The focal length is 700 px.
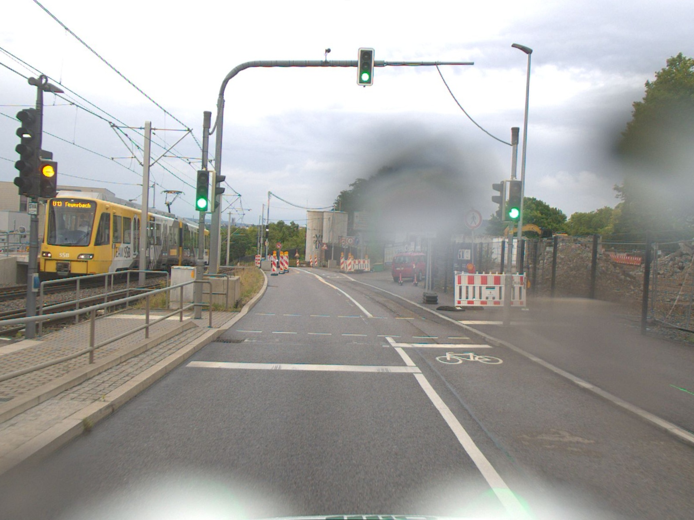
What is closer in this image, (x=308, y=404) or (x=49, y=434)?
(x=49, y=434)

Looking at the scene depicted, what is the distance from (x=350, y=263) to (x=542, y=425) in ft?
171

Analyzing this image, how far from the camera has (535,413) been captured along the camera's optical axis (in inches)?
276

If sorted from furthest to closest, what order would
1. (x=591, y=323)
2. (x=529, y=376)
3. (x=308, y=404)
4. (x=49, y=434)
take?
(x=591, y=323) → (x=529, y=376) → (x=308, y=404) → (x=49, y=434)

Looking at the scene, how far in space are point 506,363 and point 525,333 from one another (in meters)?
3.87

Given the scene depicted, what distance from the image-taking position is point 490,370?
948 cm

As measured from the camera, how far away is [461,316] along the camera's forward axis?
18006mm

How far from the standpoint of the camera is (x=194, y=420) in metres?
6.53

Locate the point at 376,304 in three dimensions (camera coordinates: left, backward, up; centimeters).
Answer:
(-94, -2231, -136)

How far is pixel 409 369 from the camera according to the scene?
31.4ft

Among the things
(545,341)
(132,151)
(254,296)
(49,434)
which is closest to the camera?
(49,434)

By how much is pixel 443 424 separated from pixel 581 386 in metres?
2.57

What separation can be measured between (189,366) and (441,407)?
3.75 metres

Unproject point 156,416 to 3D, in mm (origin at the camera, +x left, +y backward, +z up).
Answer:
(1781, -6553, -1393)

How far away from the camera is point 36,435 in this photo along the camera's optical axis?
17.5 feet

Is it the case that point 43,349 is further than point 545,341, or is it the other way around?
point 545,341

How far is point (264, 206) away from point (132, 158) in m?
44.0

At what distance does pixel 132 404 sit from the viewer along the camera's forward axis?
7.00 m

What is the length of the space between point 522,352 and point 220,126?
37.2 ft

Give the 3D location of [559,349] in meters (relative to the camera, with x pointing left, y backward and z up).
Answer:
(-3.48, -11.47, -1.39)

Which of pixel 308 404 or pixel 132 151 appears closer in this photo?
pixel 308 404

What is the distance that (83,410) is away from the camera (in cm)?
618

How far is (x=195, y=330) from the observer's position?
12.6m
